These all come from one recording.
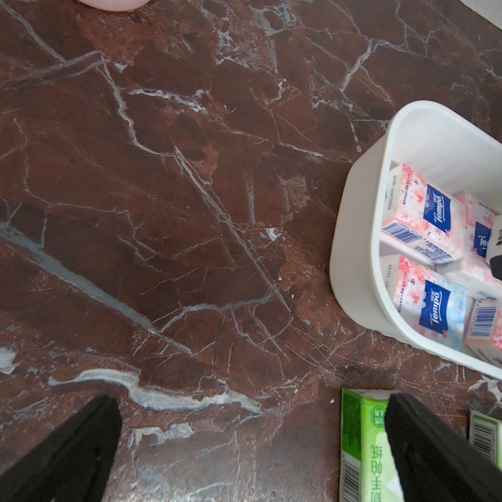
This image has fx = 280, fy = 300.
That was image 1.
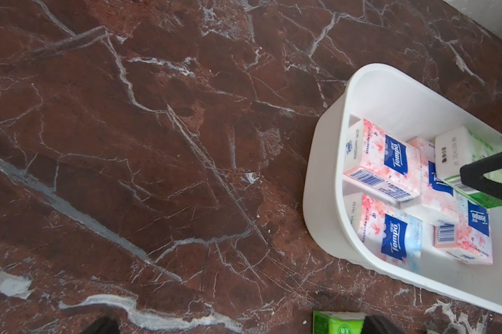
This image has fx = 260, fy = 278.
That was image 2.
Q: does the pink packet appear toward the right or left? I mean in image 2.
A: right
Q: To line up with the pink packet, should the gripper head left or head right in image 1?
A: right
